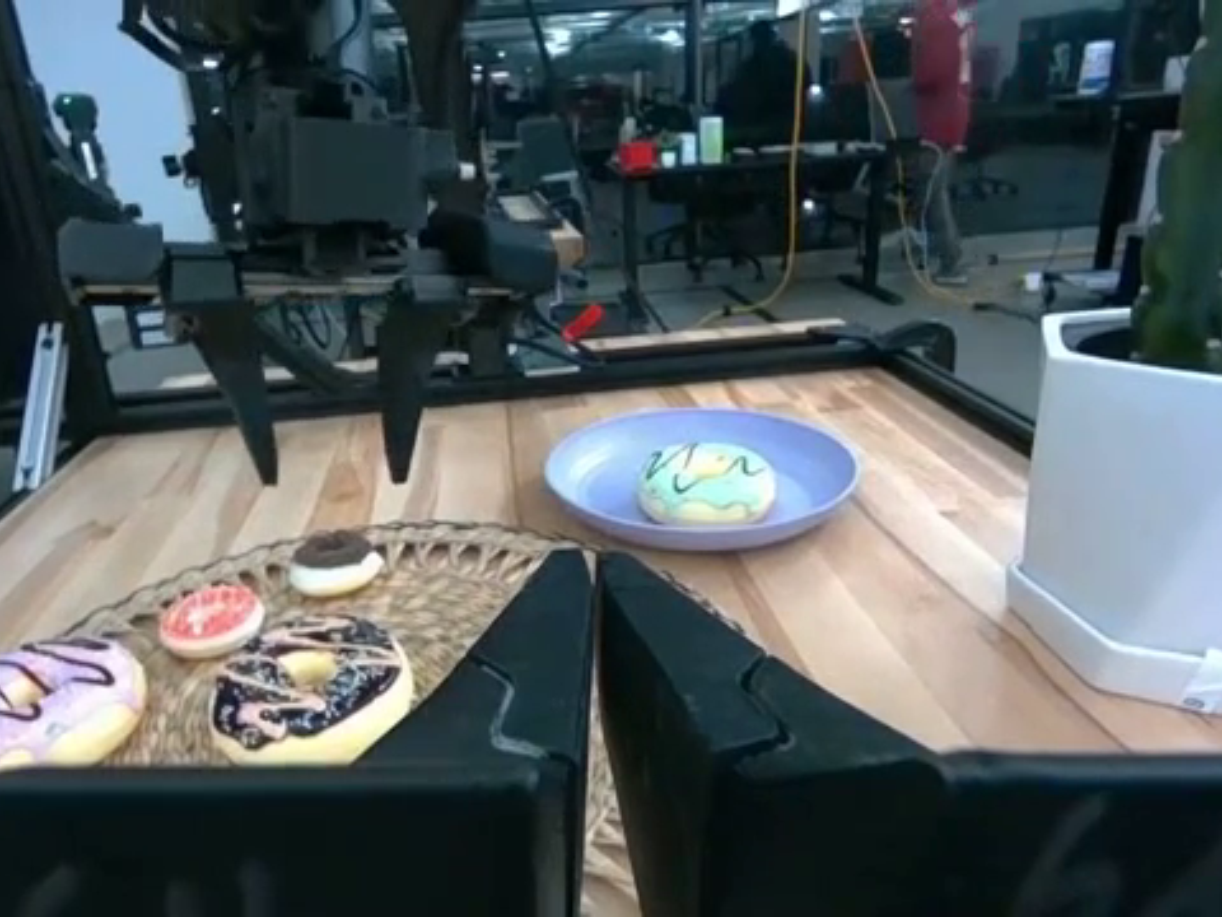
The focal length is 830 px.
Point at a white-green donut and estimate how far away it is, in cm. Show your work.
Pixel: (709, 485)
Opposite edges: (640, 483), (775, 483)
Span in pixels = 775 − 640 = 135 px
Actual span ≈ 7.9 cm
Distance = focal length × actual span / span in pixels = 830 × 7.9 / 135 = 48.6 cm
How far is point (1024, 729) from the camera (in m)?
0.33
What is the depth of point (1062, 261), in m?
4.22
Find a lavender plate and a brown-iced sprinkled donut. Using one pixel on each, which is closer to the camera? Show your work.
Lavender plate: pixel (599, 457), depth ≈ 58.5 cm
Brown-iced sprinkled donut: pixel (334, 569), depth ≈ 44.0 cm
Compare the depths: 44.0 < 58.5
Closer to the camera: brown-iced sprinkled donut
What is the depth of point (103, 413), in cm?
74.7
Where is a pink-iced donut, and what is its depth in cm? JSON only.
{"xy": [47, 704], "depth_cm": 33.2}
